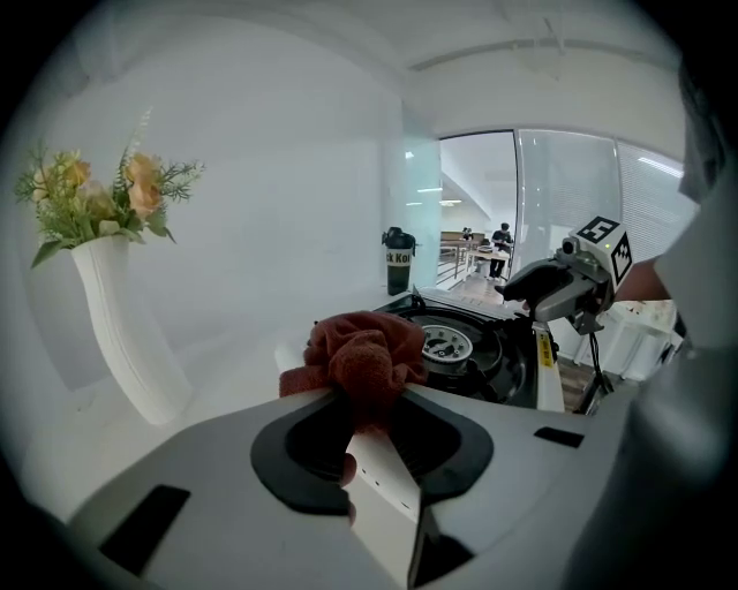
depth at pixel (356, 343) ... 10 cm
larger camera distance pixel (295, 221) or pixel (429, 167) ... pixel (429, 167)
pixel (436, 173) farther than pixel (510, 357) by ... 150 cm
depth reading for pixel (375, 266) ... 135 cm
